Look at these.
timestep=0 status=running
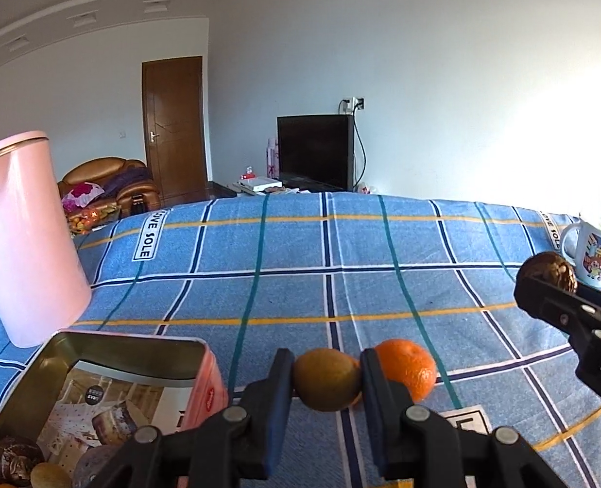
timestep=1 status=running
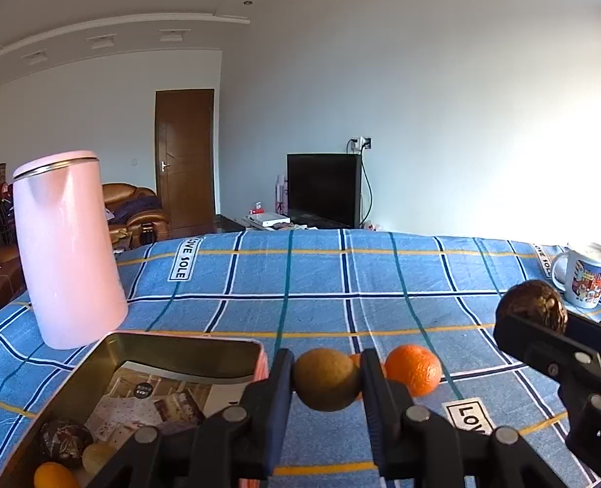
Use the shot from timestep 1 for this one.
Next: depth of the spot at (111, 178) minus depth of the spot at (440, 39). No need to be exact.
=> Approximately 228 cm.
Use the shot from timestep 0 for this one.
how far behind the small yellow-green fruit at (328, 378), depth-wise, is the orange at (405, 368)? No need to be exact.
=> Approximately 6 cm.
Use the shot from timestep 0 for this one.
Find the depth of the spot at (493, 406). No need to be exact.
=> Approximately 15 cm.
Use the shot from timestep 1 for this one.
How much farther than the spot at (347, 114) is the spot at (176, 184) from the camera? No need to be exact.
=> Approximately 221 cm.
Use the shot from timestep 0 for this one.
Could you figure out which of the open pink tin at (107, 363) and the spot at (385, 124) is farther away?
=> The spot at (385, 124).
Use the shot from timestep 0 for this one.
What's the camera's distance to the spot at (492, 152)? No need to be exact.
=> Approximately 105 cm.
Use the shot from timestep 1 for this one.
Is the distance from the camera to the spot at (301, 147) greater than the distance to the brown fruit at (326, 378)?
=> Yes.
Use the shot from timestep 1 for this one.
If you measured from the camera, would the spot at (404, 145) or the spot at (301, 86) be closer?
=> The spot at (404, 145).
